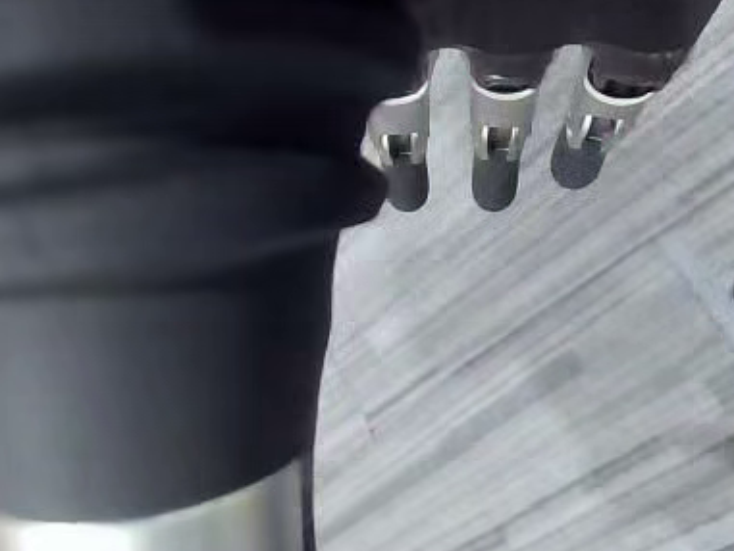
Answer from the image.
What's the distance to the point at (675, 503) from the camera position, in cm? 54.9 cm
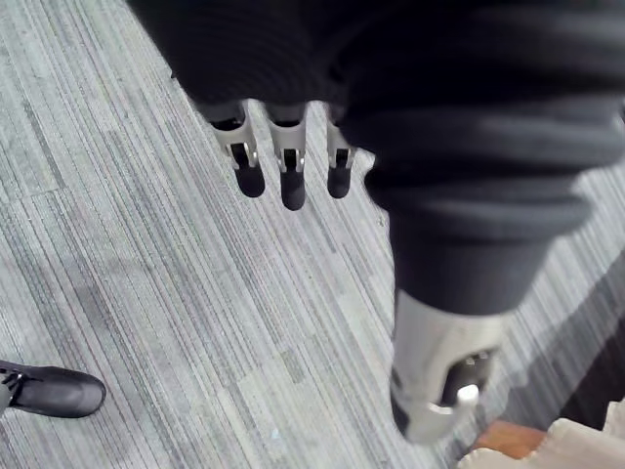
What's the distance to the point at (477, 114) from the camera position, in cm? 4.7 cm
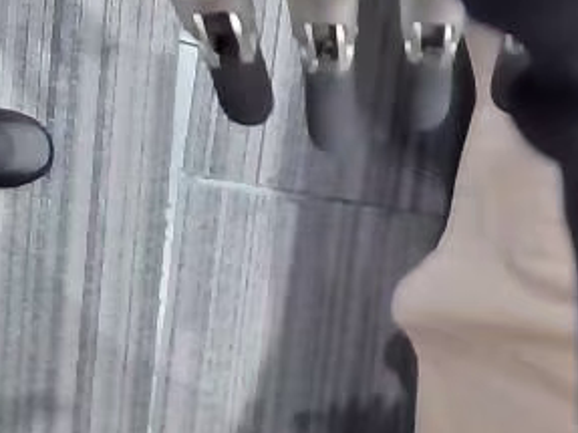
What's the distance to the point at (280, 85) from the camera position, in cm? 62.9 cm
